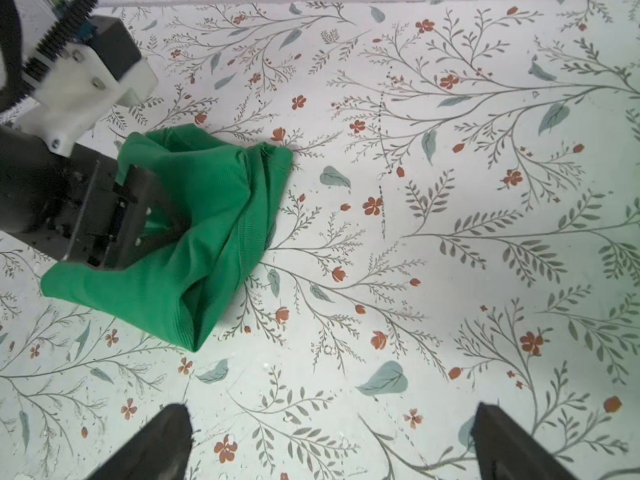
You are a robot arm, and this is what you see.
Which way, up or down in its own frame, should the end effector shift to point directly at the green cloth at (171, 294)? down
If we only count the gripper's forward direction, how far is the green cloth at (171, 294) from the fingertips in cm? approx. 13.1 centimetres
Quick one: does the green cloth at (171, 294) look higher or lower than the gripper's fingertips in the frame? higher
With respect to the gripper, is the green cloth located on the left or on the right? left
